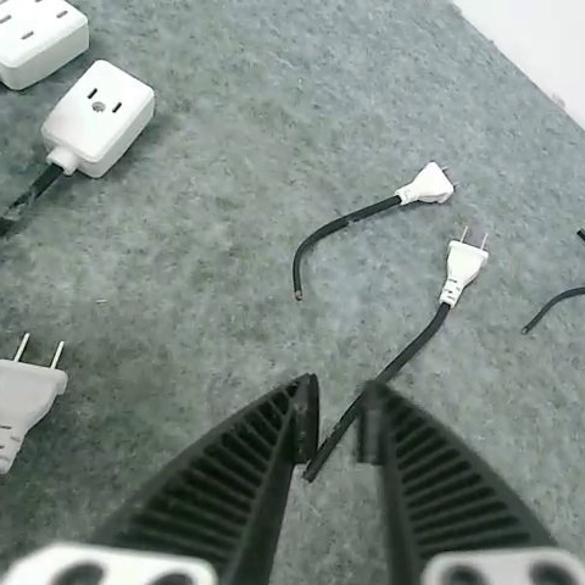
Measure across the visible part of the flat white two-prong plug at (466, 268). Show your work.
Physical size ≈ 1.8 cm
Opposite edges: (447, 265), (478, 270)
Size in pixels = √((478 − 447)² + (270 − 265)²) = 31 px
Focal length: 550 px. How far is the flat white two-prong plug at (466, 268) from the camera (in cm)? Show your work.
Depth = focal length × physical size ÷ size in pixels = 550 × 1.8 ÷ 31 = 31.9 cm
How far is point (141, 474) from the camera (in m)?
0.21
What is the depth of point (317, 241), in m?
0.29
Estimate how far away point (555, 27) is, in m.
0.43
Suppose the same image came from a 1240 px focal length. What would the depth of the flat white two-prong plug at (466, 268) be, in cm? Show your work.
Depth = focal length × physical size ÷ size in pixels = 1240 × 1.8 ÷ 31 = 72.0 cm
